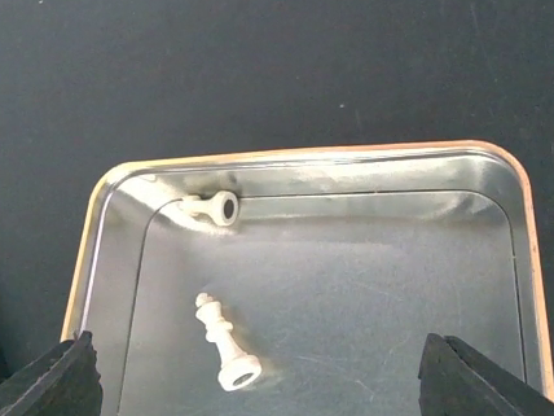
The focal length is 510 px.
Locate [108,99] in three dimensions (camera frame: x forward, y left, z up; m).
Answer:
(0.320, 0.110, 0.071)

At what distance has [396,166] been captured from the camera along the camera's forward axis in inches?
8.24

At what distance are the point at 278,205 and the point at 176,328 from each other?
8.0cm

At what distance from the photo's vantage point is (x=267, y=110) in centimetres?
28.3

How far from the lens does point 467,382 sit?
0.077 m

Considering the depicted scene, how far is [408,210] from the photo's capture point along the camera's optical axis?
0.784 ft

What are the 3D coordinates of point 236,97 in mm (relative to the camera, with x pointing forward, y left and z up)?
(292, 24, 64)

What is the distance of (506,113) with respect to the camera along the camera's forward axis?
24.5cm

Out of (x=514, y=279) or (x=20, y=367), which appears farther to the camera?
(x=20, y=367)

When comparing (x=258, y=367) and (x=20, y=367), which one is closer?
(x=258, y=367)

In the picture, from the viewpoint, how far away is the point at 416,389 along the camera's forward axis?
0.707ft

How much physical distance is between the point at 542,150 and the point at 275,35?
6.19 inches

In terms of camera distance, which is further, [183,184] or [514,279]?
[183,184]

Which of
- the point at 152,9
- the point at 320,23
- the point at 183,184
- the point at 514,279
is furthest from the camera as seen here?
the point at 152,9

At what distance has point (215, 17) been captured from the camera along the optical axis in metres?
0.317

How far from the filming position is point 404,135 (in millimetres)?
256

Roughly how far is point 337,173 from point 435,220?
5.2cm

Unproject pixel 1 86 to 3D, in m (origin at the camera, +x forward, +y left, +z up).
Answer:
(0.355, 0.202, 0.089)

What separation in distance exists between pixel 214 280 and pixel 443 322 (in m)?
0.109

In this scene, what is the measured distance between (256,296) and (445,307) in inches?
3.38

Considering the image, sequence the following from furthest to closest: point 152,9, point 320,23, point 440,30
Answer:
point 152,9
point 320,23
point 440,30

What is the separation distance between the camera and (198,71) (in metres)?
0.306

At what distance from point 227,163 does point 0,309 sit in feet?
0.578
